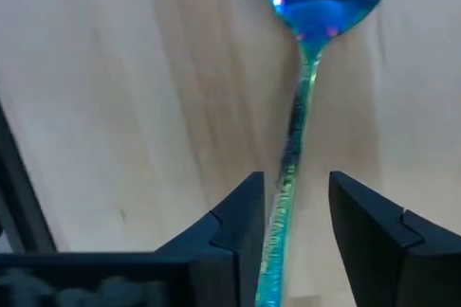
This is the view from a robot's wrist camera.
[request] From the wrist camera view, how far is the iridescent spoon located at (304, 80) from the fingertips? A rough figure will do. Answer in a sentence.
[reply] The iridescent spoon located at (304, 80) lies roughly 4 centimetres from the fingertips.
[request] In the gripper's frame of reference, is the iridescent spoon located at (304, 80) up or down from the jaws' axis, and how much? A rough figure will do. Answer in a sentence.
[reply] The TCP, moving up or down in the gripper's own frame to center on the iridescent spoon located at (304, 80), needs to go 4 centimetres up.
